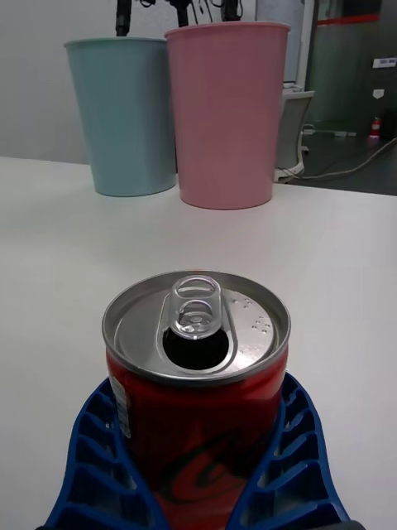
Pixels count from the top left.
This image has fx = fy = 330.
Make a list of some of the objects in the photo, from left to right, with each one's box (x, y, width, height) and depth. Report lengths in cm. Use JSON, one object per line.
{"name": "light blue plastic bin", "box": [65, 38, 111, 158], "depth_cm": 46.3}
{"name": "pink plastic bin", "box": [165, 22, 124, 187], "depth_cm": 38.7}
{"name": "white chair", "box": [275, 89, 39, 92], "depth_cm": 218.0}
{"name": "red fire extinguisher", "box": [369, 118, 13, 21], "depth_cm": 576.6}

